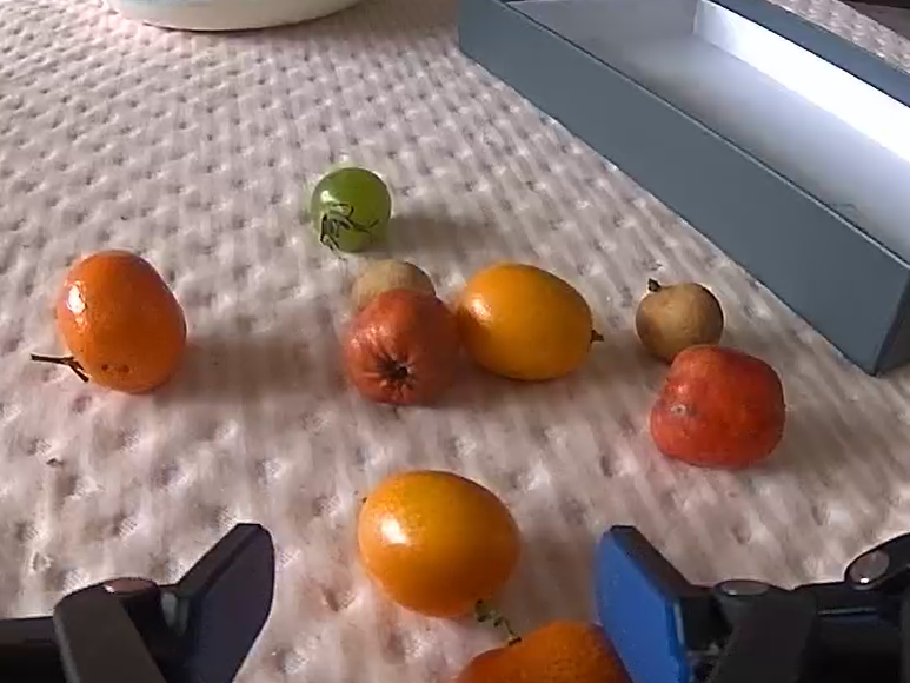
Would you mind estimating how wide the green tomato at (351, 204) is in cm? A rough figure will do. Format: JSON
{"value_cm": 3}
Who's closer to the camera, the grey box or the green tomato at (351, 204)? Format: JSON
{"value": "green tomato"}
